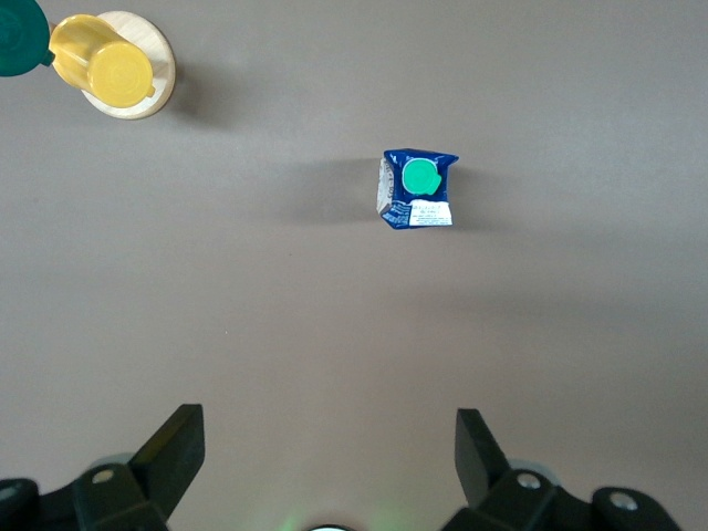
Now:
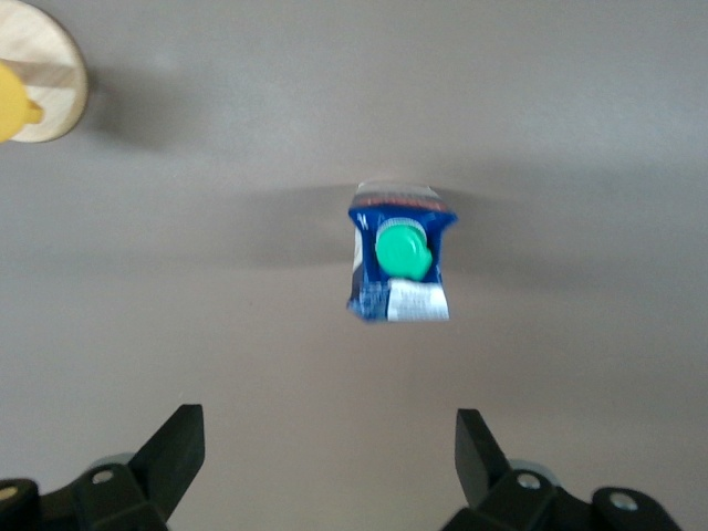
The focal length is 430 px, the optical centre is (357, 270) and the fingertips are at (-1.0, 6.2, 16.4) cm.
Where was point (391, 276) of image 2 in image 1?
[413, 197]
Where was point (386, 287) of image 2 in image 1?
[409, 204]
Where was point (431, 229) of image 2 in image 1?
[441, 164]
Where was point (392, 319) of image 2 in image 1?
[412, 224]
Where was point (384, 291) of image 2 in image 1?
[407, 206]
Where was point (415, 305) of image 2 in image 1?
[429, 215]
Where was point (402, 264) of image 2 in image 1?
[420, 187]
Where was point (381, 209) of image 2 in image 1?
[406, 152]
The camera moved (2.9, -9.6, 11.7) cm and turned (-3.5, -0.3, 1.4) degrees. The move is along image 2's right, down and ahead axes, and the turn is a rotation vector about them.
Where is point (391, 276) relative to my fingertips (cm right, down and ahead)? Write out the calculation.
Match in image 1: (413, 197)
Lens distortion: small
With the camera's turn undone = (413, 197) rotated by (3.5, 0.3, -1.4) degrees = (414, 168)
Shift in y = 168 - 276 = -108 px
Pixels from centre = 168 - 270 = -102 px
Depth = (focal length * move down - pixels from centre * move ahead) / shift = (430 * (-9.6) - (-102) * 11.7) / (-108) = (-4128 - (-1193.4)) / (-108) = -2934.6 / (-108) = 27.2 cm
Right of the camera = (x - centre x) * depth / focal length = (391 - 357) * 27.2 / 430 = 2.2 cm
Down from the camera = (y - centre y) * depth / focal length = (276 - 270) * 27.2 / 430 = 0.4 cm
From the fingertips = (right, down, depth) - fingertips = (2.2, 0.4, 27.2) - (-1.0, 6.2, 16.4) = (3.2, -5.8, 10.8) cm
Between the fingers? no
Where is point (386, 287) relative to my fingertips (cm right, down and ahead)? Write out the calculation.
Match in image 1: (409, 204)
Lens distortion: small
With the camera's turn undone = (409, 204) rotated by (3.5, 0.3, -1.4) degrees = (410, 175)
Shift in y = 175 - 287 = -112 px
Pixels from centre = 175 - 270 = -95 px
Depth = (focal length * move down - pixels from centre * move ahead) / shift = (430 * (-9.6) - (-95) * 11.7) / (-112) = (-4128 - (-1111.5)) / (-112) = -3016.5 / (-112) = 26.9 cm
Right of the camera = (x - centre x) * depth / focal length = (386 - 357) * 26.9 / 430 = 1.8 cm
Down from the camera = (y - centre y) * depth / focal length = (287 - 270) * 26.9 / 430 = 1.1 cm
From the fingertips = (right, down, depth) - fingertips = (1.8, 1.1, 26.9) - (-1.0, 6.2, 16.4) = (2.8, -5.1, 10.5) cm
Between the fingers? no
